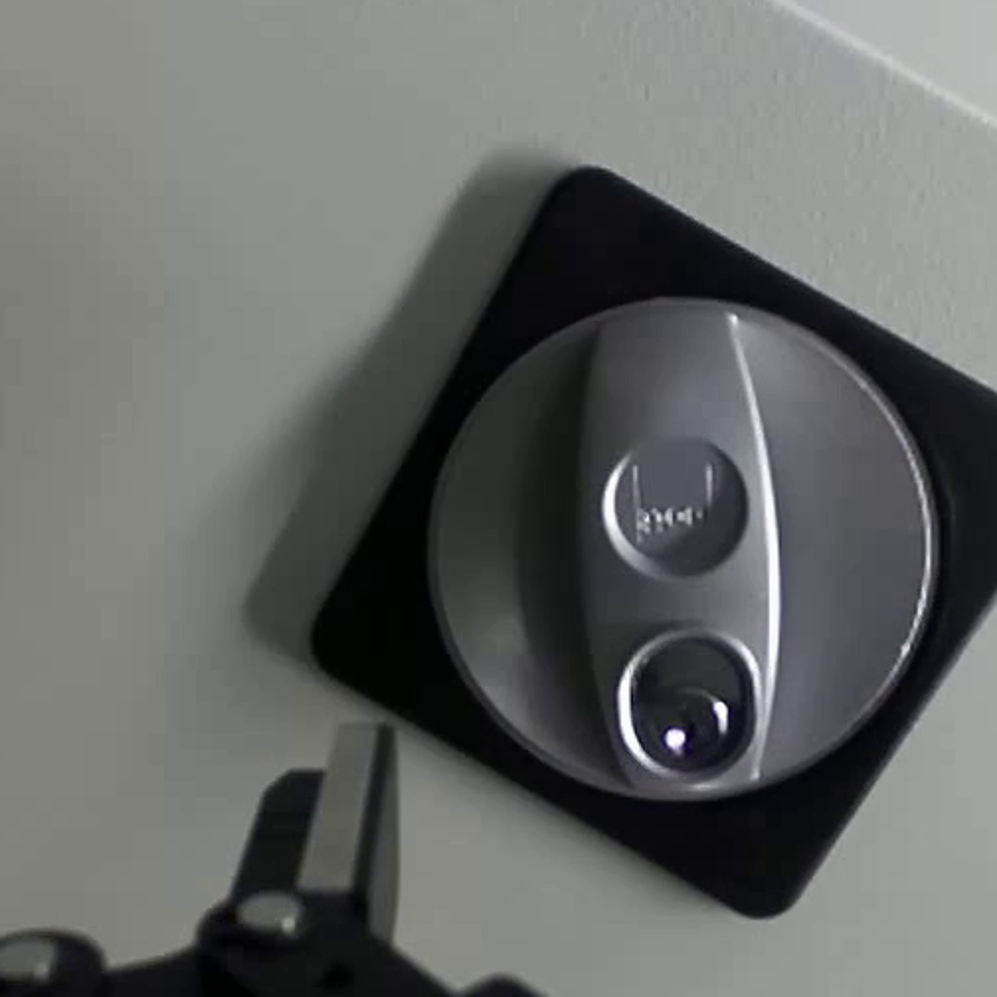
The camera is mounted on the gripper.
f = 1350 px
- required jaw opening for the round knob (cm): 8
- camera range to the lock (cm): 21
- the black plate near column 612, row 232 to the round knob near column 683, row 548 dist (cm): 5
